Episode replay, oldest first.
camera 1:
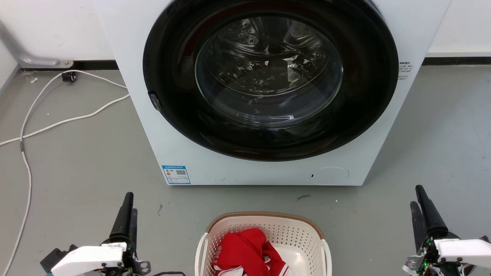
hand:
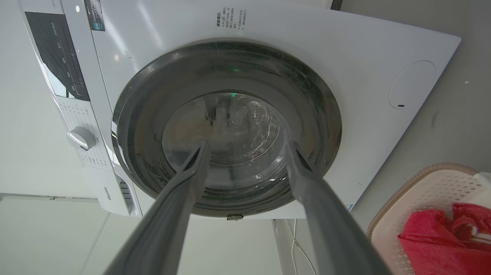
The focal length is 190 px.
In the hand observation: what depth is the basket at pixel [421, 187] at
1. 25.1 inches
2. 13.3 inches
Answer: 2.
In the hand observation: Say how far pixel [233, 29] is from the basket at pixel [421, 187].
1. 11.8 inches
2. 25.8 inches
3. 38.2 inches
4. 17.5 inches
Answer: 4.
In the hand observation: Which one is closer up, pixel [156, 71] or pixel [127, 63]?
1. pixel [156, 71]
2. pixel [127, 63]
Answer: 1.
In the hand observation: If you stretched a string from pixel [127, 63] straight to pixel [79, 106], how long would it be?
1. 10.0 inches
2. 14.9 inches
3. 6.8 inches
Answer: 3.
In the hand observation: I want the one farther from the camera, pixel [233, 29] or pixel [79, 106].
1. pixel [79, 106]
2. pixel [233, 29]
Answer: 1.
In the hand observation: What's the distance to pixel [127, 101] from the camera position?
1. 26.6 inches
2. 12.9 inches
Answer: 2.
